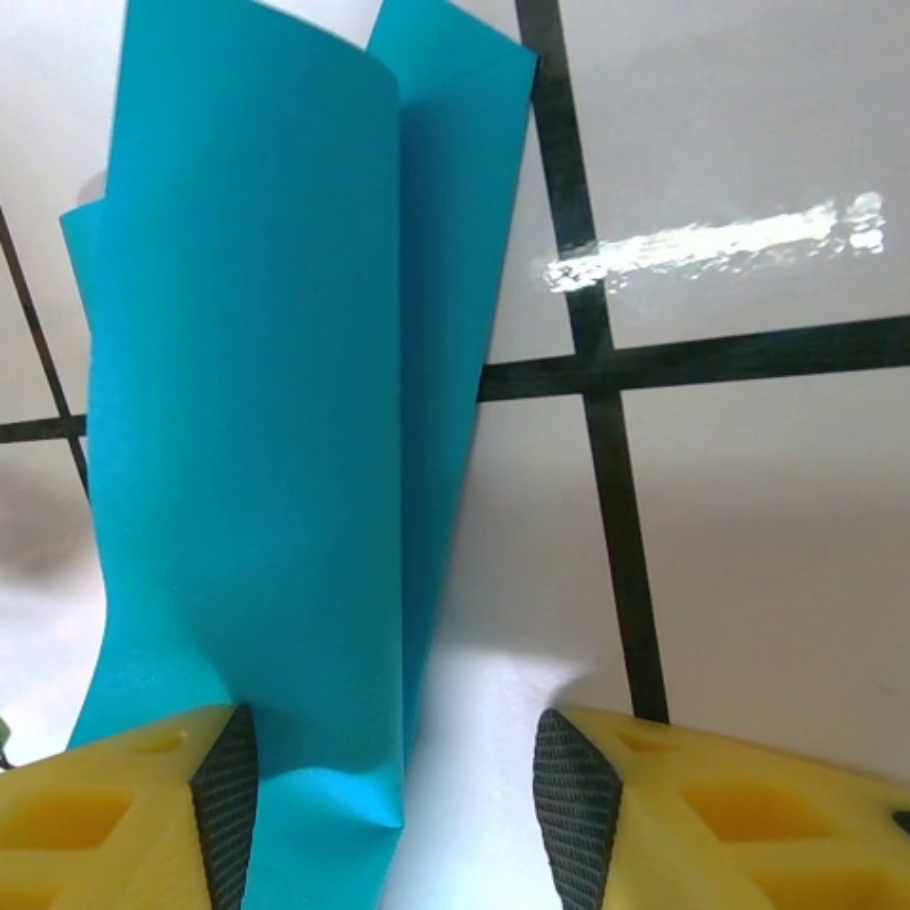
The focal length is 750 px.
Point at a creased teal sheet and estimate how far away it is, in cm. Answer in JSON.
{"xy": [247, 251], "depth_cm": 6.4}
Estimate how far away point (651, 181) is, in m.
0.064
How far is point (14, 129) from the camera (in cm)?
11.5
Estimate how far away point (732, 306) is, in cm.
6.3
